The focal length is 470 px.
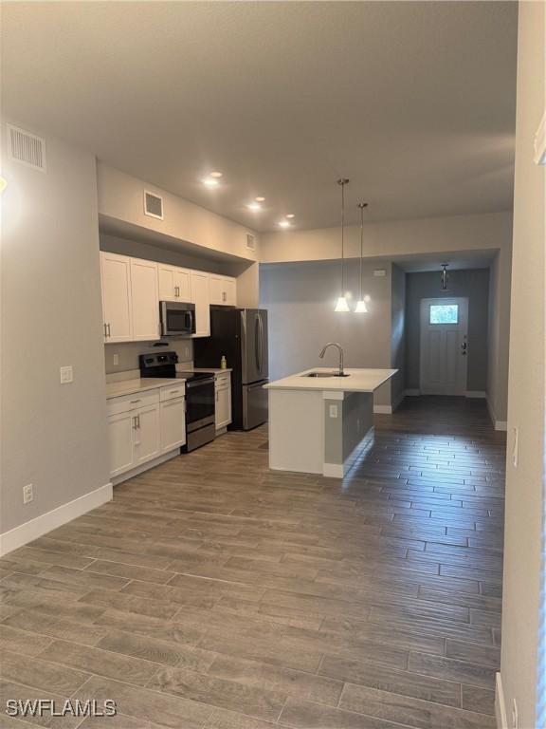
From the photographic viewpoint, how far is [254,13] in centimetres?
221

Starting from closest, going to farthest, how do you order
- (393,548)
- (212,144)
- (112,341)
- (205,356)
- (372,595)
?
(372,595)
(393,548)
(212,144)
(112,341)
(205,356)

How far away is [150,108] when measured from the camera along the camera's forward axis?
122 inches

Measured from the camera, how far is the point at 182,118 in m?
3.25

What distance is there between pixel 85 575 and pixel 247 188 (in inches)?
151

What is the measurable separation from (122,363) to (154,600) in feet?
10.5

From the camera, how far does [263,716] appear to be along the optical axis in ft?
5.87

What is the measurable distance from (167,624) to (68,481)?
1.76 meters

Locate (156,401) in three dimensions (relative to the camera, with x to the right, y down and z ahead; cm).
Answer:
(-120, 38, 489)

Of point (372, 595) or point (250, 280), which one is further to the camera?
point (250, 280)

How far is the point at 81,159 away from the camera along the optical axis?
3781mm

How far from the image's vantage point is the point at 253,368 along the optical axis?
6.77 meters

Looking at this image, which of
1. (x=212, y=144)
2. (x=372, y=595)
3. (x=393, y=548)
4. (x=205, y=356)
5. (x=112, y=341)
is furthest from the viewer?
(x=205, y=356)

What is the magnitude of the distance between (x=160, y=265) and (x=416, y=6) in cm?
373

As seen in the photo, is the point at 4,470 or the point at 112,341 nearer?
the point at 4,470

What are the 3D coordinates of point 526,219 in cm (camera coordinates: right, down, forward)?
(74, -42, 137)

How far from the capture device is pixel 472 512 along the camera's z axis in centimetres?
371

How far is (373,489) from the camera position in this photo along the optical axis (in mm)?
4234

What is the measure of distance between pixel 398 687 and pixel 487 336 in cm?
826

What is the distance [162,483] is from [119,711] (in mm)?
2712

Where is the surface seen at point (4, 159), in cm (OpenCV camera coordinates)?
(-179, -136, 314)

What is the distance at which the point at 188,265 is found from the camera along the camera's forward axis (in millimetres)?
6562

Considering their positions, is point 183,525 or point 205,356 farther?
point 205,356
